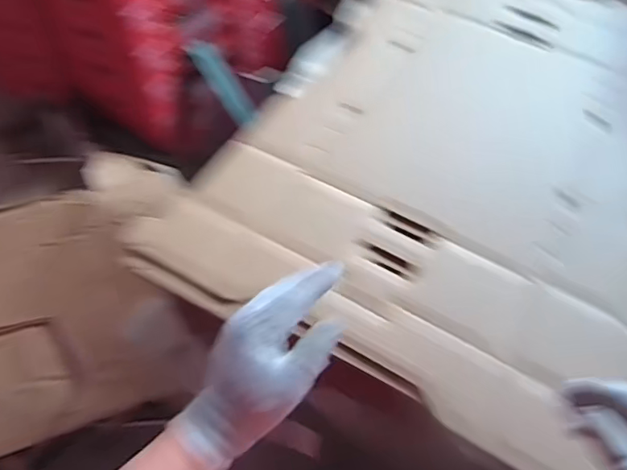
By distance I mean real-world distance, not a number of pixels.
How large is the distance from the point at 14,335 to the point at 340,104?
2.846 feet

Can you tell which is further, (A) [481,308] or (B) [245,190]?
(B) [245,190]

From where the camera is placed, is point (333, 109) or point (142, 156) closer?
point (333, 109)

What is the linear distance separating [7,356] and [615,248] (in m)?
1.121

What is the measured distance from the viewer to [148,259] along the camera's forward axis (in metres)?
0.571

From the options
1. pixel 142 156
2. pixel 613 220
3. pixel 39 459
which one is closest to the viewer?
pixel 613 220

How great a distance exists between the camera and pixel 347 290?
1.797 feet

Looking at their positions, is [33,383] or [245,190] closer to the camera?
[245,190]

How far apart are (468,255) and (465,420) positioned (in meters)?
0.169

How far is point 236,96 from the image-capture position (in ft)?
4.337

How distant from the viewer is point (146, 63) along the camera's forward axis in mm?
1131

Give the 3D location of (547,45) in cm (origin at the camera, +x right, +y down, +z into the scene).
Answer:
(35.6, -28.9, 77.3)

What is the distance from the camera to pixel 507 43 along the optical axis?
76.5 cm

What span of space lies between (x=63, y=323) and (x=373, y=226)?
82.1cm

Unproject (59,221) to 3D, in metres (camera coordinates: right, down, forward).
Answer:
(-0.564, -0.034, 1.193)

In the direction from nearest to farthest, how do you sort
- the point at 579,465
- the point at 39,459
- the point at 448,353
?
the point at 579,465 < the point at 448,353 < the point at 39,459

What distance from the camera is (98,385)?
1.125m

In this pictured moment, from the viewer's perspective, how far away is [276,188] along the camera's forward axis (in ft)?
1.995

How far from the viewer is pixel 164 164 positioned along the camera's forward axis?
1.341 m

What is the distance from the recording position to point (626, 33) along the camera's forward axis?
2.670 feet

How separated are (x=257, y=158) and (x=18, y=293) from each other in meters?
0.794

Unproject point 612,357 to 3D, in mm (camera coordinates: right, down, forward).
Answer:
(291, 118, 523)

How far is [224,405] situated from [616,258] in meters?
0.456
